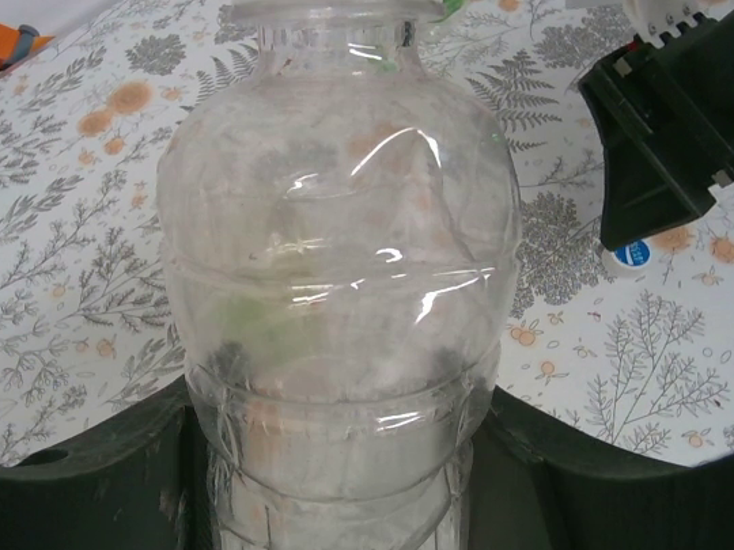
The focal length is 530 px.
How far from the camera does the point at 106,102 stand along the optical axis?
495mm

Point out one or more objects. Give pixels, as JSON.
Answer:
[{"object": "clear bottle", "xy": [340, 236]}]

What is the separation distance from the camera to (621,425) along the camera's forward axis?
0.35 meters

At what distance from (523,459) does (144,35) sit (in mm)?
590

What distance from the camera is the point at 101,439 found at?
0.08 meters

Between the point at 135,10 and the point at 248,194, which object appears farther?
the point at 135,10

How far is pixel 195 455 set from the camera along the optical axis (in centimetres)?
9.7

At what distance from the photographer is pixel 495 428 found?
3.55 inches

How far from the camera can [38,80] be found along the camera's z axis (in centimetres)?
51.3

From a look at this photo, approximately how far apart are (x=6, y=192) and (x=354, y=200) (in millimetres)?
494

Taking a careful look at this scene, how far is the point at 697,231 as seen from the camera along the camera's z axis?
0.41m

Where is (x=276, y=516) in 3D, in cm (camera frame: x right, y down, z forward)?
(-1.5, 3.9, 8.4)

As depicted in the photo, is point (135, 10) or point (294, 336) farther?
point (135, 10)

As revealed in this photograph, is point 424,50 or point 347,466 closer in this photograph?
point 347,466

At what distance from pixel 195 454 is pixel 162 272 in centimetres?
33.9

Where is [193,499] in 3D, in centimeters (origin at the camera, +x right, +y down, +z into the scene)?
(-3.2, 4.2, 9.6)

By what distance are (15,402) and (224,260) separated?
14.81 inches

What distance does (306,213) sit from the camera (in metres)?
0.08
